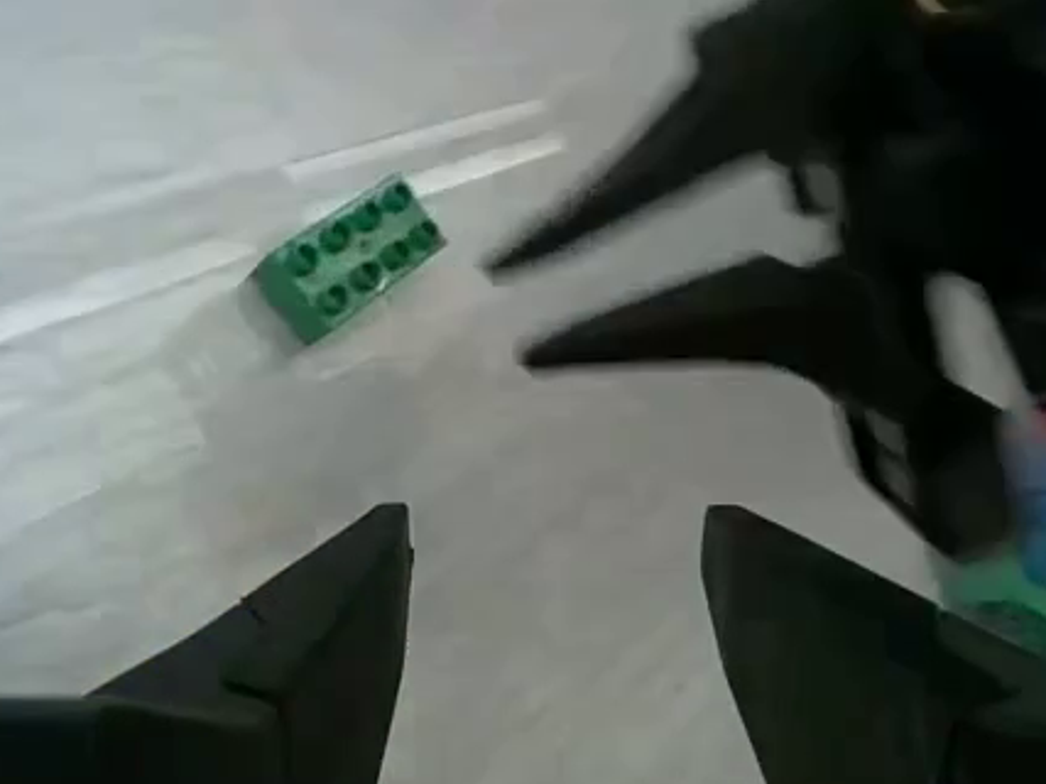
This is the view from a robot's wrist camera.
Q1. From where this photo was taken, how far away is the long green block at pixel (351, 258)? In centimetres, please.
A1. Around 26.9 cm

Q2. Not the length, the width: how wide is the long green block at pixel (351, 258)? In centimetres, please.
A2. Around 3.1 cm

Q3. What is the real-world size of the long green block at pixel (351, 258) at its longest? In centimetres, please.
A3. Around 6.4 cm

